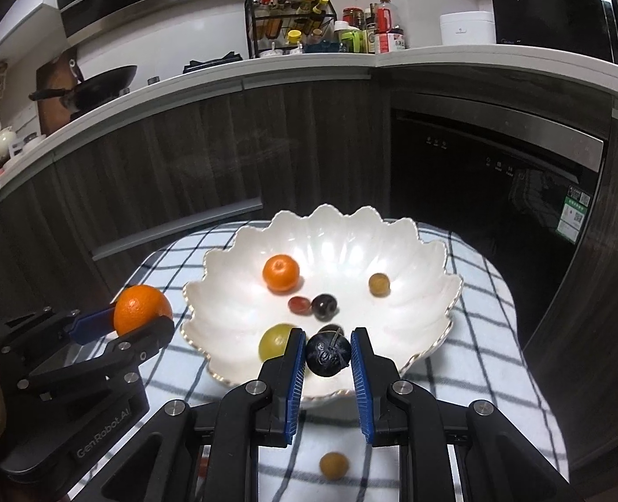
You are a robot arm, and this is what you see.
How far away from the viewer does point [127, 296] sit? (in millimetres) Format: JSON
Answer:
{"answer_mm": 145}
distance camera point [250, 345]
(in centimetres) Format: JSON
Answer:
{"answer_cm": 27.1}
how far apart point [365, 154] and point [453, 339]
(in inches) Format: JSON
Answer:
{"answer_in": 26.3}
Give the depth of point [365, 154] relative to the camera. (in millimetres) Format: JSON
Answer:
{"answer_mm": 788}
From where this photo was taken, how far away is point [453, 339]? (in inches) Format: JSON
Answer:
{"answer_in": 9.7}
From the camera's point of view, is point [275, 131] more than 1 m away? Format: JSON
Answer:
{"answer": false}
